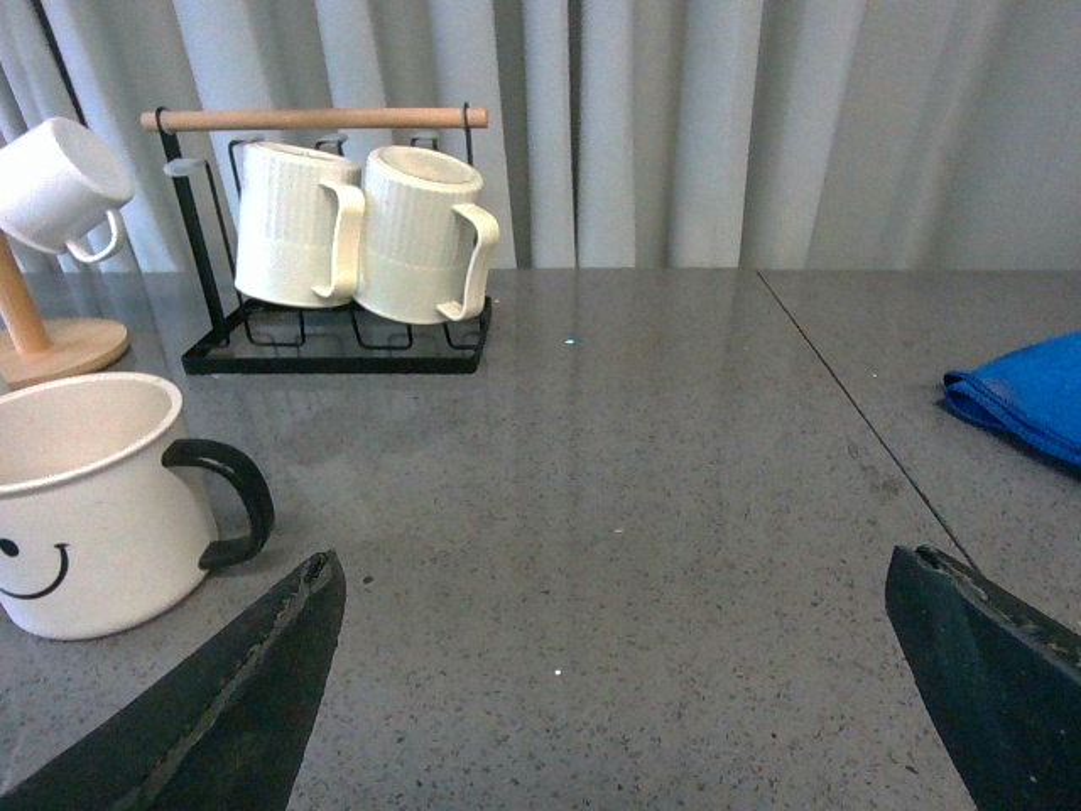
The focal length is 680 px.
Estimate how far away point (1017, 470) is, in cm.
38.5
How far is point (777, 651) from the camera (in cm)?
27.7
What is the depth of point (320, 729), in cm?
24.9
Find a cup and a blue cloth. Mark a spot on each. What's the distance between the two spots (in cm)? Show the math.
Cup: pixel (107, 519), depth ≈ 26.3 cm
Blue cloth: pixel (1026, 392), depth ≈ 40.0 cm
Gap in the image plane ≈ 46.6 cm
Depth gap = 40.0 − 26.3 = 13.7 cm
Straight-line distance = √(gap in the image plane² + depth gap²) = √(46.6² + 13.7²) = 48.6 cm
